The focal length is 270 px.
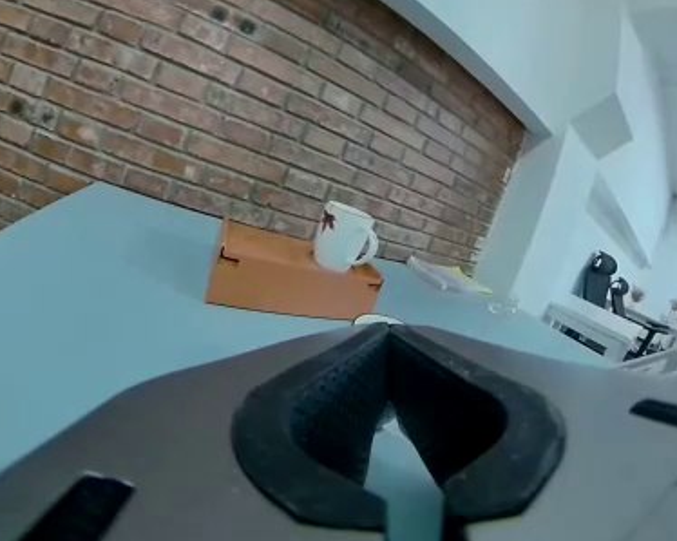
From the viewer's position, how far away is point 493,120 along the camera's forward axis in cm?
77.4

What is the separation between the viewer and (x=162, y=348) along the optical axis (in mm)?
247

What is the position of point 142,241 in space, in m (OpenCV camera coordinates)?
(-0.304, -0.030, 0.389)

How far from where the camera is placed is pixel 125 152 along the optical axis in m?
0.492

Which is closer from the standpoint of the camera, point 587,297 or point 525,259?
point 525,259

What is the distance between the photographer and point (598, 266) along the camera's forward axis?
1.599 meters

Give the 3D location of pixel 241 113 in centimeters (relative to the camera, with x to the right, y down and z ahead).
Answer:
(-22.9, -33.8, 53.4)

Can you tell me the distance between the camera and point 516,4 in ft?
1.503

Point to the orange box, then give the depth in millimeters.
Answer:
[292,275], 359 millimeters

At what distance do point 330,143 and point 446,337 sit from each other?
63.6cm

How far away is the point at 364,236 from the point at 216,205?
40.8cm

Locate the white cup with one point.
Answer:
[344,237]

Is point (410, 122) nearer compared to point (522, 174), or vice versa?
point (410, 122)

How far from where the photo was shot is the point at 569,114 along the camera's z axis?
0.681 meters

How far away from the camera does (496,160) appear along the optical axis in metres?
0.861

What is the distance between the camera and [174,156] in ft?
1.743

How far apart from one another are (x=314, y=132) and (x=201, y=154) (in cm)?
26.7

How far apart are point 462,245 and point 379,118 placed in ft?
1.898
